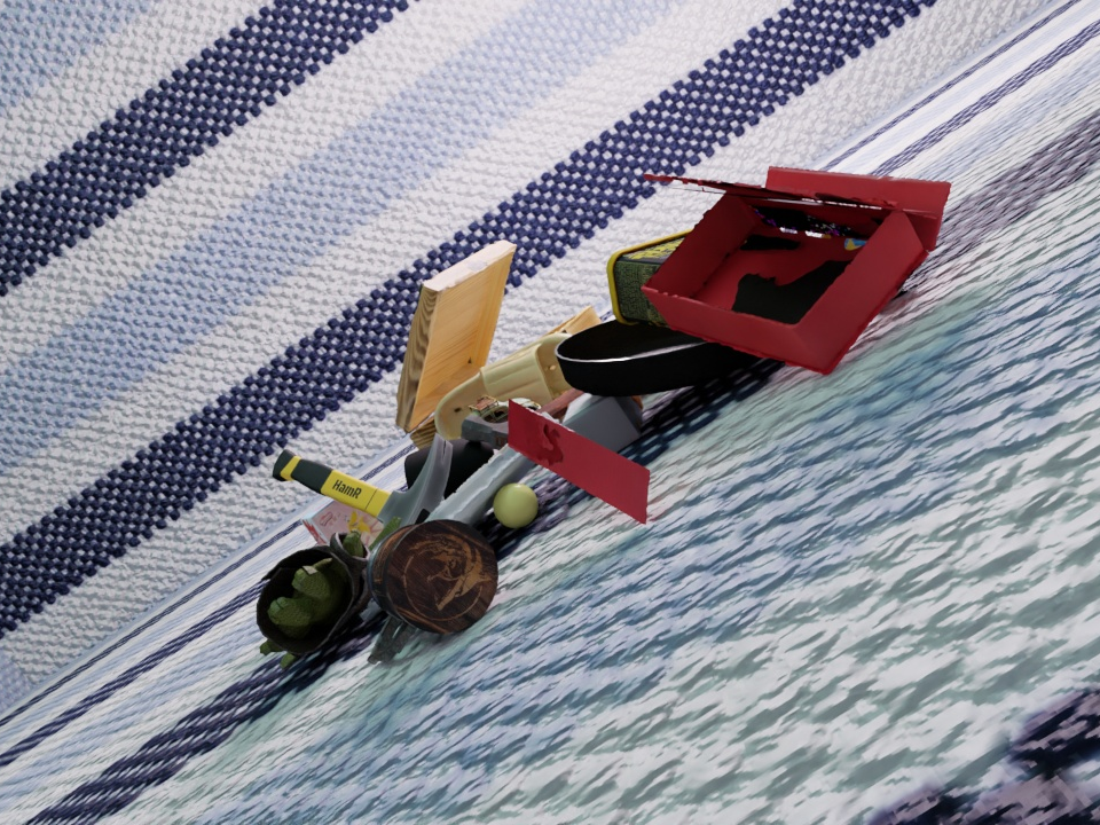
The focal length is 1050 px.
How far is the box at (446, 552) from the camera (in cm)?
98.7
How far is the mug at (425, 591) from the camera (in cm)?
78.4
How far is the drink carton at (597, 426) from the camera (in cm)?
103.5
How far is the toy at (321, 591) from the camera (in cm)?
97.0
